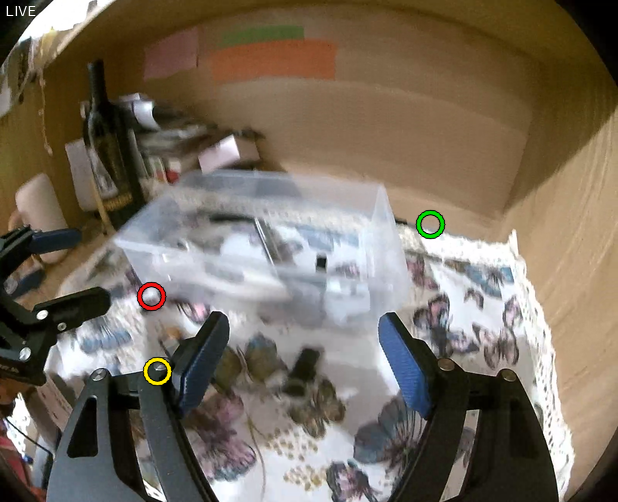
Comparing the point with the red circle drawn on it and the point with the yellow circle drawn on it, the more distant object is the point with the red circle drawn on it.
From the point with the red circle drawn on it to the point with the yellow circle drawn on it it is 18.8 cm.
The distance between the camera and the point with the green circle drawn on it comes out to 35.8 cm.
